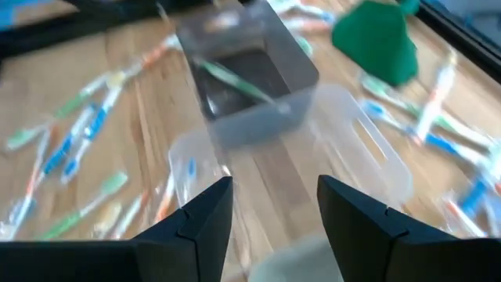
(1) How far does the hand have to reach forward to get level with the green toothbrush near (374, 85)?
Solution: 26.5 centimetres.
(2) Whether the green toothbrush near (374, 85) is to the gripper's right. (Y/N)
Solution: Y.
